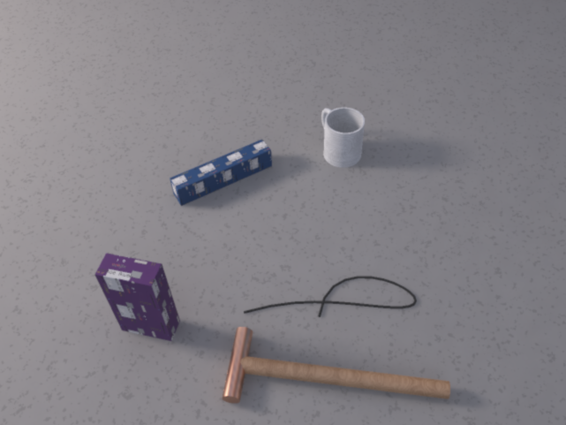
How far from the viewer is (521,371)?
880mm

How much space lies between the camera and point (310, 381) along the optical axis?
86.5cm

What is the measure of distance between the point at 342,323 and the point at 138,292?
32.6cm

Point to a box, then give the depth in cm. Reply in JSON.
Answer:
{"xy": [221, 172], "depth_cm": 109.4}

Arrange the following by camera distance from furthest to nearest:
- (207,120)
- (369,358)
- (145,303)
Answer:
(207,120) → (369,358) → (145,303)

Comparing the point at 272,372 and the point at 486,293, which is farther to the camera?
the point at 486,293

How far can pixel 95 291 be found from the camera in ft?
3.24

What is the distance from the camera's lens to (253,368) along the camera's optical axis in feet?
2.85

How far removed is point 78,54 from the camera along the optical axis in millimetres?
1416

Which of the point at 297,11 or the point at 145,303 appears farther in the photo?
the point at 297,11

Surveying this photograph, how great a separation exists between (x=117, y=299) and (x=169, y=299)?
0.07m

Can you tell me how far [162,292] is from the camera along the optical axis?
84.5 cm

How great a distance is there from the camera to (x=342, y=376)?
85.6 centimetres

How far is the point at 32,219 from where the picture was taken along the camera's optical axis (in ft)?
3.57

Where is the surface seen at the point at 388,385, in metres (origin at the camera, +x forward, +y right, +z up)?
(0.848, 0.151, -0.248)

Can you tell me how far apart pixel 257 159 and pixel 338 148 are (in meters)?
0.16

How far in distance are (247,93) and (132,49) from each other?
0.34m

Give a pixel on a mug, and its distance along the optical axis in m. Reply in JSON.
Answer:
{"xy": [343, 144], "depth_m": 1.104}

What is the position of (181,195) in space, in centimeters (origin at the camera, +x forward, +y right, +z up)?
(108.0, -18.8, 3.1)
